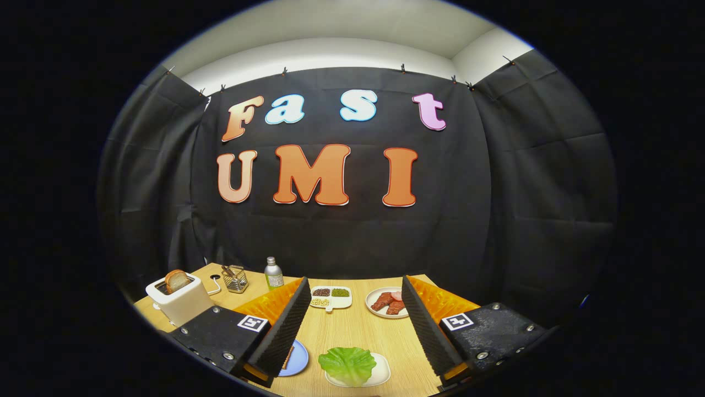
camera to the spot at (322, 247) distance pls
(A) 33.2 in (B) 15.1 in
(A)
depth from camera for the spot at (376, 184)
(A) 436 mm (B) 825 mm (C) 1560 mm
(B)
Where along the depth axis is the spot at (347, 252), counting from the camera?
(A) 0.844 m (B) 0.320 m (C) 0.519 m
(A)
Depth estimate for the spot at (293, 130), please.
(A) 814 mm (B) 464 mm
(A)
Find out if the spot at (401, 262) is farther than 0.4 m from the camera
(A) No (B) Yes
(B)
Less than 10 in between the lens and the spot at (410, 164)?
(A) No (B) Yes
(A)
